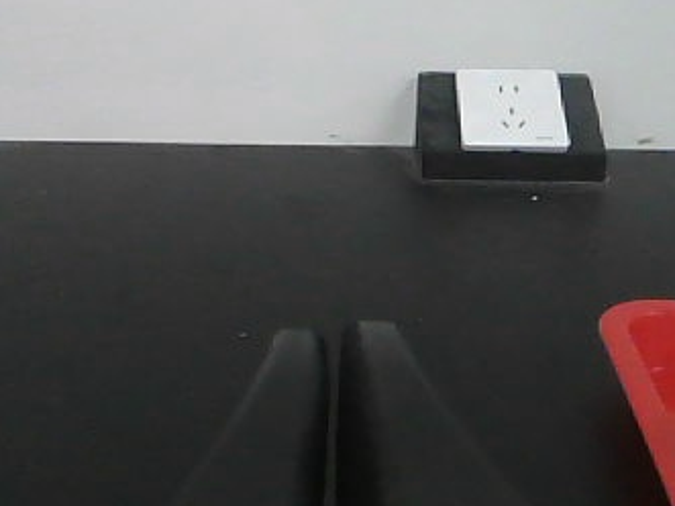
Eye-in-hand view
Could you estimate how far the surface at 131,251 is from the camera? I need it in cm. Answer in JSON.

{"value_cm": 66.3}

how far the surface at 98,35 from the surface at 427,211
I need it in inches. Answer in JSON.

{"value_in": 12.9}

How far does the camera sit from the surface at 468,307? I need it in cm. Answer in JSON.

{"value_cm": 59.5}

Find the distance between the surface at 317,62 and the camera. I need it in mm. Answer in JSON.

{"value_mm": 853}

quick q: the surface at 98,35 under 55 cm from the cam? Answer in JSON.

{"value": false}

